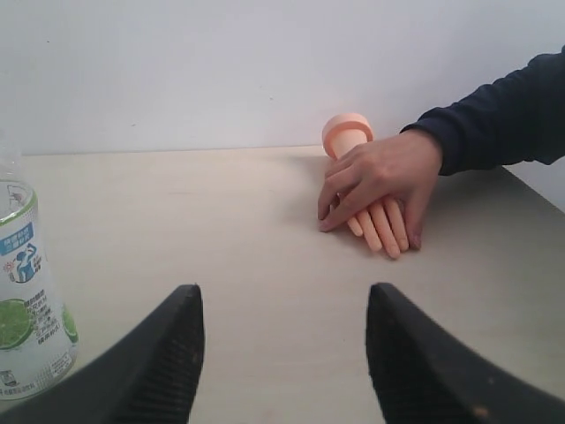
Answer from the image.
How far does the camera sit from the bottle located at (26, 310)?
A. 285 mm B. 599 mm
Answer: A
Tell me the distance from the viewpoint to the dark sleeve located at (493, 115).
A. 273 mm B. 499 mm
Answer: B
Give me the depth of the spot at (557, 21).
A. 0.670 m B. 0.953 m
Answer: A
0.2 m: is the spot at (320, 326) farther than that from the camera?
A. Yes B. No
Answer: A
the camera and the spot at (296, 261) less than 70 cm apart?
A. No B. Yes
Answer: B
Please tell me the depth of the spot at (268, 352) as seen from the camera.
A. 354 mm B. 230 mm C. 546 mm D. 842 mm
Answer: A
